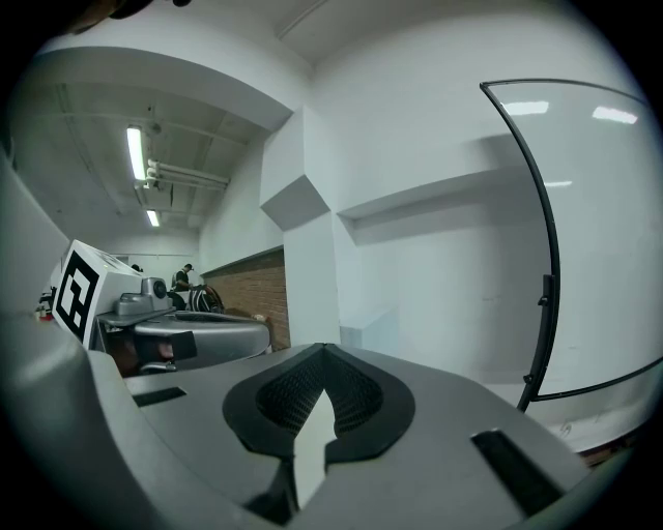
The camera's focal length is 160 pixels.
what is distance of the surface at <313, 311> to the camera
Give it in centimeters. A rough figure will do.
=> The surface at <313, 311> sits about 79 centimeters away.
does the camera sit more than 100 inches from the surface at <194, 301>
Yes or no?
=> no
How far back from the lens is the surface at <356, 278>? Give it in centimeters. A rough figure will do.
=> 79 centimeters.
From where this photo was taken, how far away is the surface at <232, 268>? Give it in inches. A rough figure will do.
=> Roughly 87 inches from the viewpoint.
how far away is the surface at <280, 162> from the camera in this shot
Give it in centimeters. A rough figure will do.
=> It's roughly 73 centimeters from the lens.
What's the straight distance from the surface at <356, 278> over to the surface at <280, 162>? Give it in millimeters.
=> Looks like 743 millimeters.
